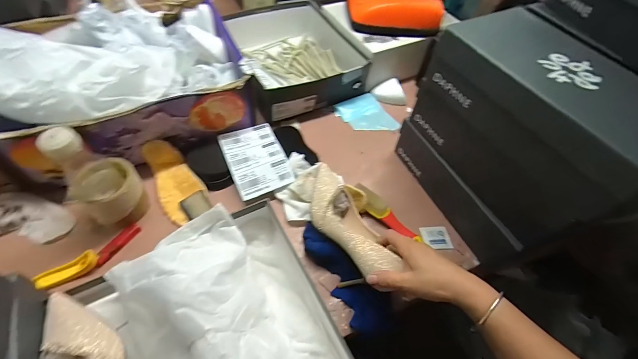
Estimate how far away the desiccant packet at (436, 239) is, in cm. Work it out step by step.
Edges: (419, 228), (454, 248)
Physical span ≈ 7.2 cm
Span in the image = √((454 - 419)² + (248 - 228)²) = 40 px
Focal length ≈ 320 px
Distance from the camera = focal length × physical span / span in the image = 320 × 7.2 / 40 = 57.6 cm
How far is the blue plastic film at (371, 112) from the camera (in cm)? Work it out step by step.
Edges: (334, 106), (400, 127)
Physical span ≈ 15.7 cm
Span in the image = √((400 - 334)² + (127 - 106)²) = 69 px
Distance from the camera = focal length × physical span / span in the image = 320 × 15.7 / 69 = 72.8 cm
